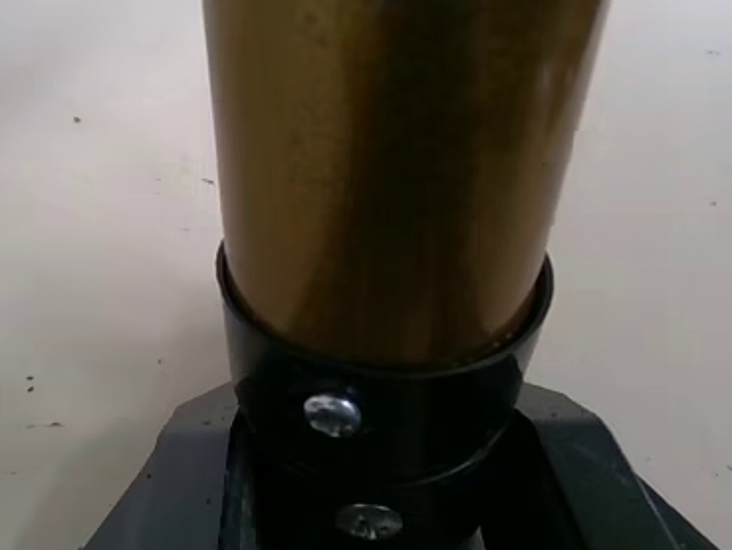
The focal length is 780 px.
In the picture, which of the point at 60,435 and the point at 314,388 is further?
the point at 60,435

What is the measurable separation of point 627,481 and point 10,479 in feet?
0.260

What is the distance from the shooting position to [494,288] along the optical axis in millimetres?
63

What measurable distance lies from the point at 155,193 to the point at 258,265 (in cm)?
8.8

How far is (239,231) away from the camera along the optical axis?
0.064 metres

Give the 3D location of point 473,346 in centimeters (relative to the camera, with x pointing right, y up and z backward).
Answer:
(0.9, -0.6, -6.6)

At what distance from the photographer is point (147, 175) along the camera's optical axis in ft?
0.485

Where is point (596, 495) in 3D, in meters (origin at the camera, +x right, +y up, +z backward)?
(0.020, -0.019, -0.069)

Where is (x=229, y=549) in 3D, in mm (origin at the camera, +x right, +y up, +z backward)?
(-11, -22, -61)

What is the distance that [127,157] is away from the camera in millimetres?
151

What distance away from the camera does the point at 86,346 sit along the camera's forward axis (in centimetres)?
11.8

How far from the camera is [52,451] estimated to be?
105mm

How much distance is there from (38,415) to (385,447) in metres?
0.064

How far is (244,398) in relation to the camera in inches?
2.91

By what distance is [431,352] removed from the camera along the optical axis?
0.064 metres

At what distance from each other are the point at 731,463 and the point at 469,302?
8.0cm

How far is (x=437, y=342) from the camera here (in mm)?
63

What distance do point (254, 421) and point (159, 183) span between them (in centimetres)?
8.3

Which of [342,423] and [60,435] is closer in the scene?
[342,423]
